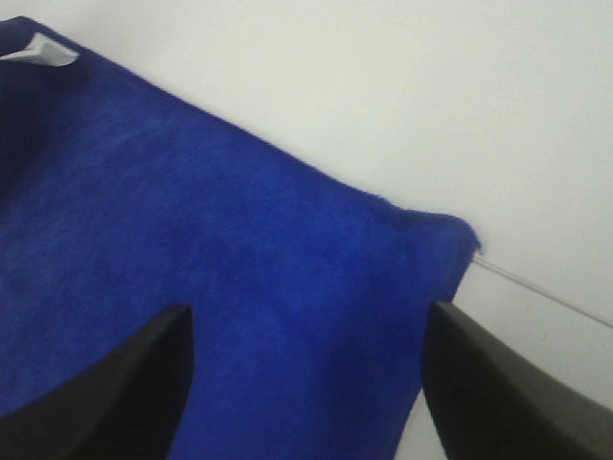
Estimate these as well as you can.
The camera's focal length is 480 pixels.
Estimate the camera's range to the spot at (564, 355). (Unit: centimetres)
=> 19.0 cm or so.
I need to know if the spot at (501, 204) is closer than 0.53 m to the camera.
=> yes
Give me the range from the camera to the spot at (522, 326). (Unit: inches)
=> It's about 7.8 in away.
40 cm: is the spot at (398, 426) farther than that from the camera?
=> no
